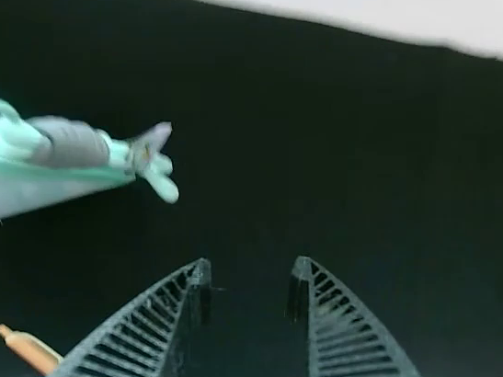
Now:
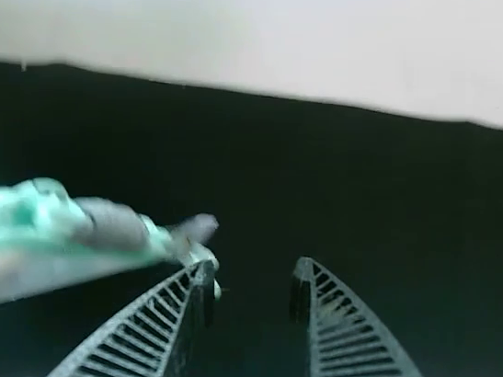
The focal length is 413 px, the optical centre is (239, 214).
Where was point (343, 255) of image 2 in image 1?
[308, 182]
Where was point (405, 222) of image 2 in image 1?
[372, 150]
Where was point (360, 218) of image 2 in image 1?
[328, 145]
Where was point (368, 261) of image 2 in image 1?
[332, 188]
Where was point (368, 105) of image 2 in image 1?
[344, 23]
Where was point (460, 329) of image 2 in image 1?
[415, 255]
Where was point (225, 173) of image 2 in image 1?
[190, 93]
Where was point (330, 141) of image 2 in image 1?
[302, 62]
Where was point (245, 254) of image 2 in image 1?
[208, 179]
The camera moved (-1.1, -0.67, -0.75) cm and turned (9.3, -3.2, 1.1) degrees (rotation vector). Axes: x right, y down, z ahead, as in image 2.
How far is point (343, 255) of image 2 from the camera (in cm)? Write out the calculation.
In image 1: (308, 182)
Lens distortion: small
With the camera's turn undone = (308, 182) rotated by (-9.3, 3.2, -1.1) degrees = (332, 248)
Parallax in x = 332 - 343 = -11 px
Pixels from centre = 332 - 239 = 93 px
Depth = (focal length * move right - pixels from centre * move ahead) / parallax = (413 * (-1.1) - 93 * (-0.75)) / (-11) = (-454.3 - (-69.75)) / (-11) = -384.55 / (-11) = 35.0 cm
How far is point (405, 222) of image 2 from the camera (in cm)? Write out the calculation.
In image 1: (372, 150)
Lens distortion: small
With the camera's turn undone = (372, 150) rotated by (-9.3, 3.2, -1.1) degrees = (396, 214)
Parallax in x = 396 - 405 = -9 px, too small to triangulate
Depth ≈ 36.8 cm
